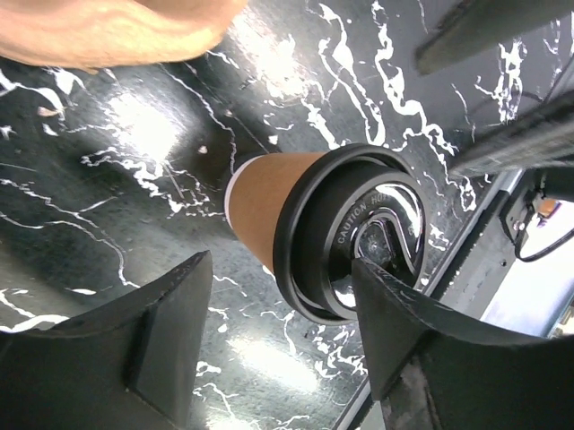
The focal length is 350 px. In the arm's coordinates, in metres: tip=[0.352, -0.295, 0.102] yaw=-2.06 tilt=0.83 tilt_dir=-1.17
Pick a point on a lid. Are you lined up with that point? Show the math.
Lid: at (350, 237)
Where the gripper would land if it went straight down: (283, 263)
Gap right in the picture ~ 0.022 m
Gap up in the picture ~ 0.013 m
Picture right, in the arm's axes = (cos(yaw), sin(yaw)) = (cos(-2.06), sin(-2.06)) = (-0.470, -0.883)
Picture up, in the arm's axes = (-sin(yaw), cos(yaw)) = (0.883, -0.470)
Move = gap right * picture right + gap up * picture up = 0.022 * (-0.470, -0.883) + 0.013 * (0.883, -0.470) = (0.001, -0.026) m
New position = tip + move = (0.352, -0.295) + (0.001, -0.026) = (0.353, -0.321) m
Distance to move = sqrt(0.001**2 + (-0.026)**2) = 0.026 m
Lined up (within 0.02 m)? 0.026 >= 0.02, so no
